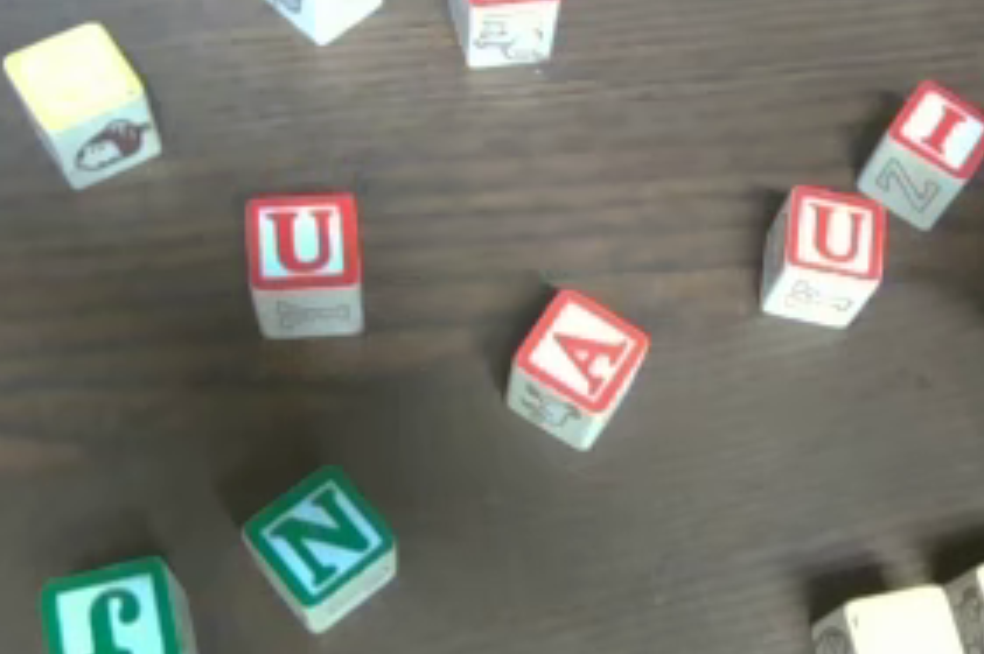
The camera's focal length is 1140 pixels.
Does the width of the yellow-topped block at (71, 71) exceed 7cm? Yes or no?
No
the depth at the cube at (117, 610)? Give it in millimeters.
I'd say 274mm.
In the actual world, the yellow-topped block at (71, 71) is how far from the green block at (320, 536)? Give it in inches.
I'd say 6.2in.
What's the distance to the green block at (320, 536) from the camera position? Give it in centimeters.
Approximately 28.9cm.
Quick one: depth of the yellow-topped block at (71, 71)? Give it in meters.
Depth: 0.324m.
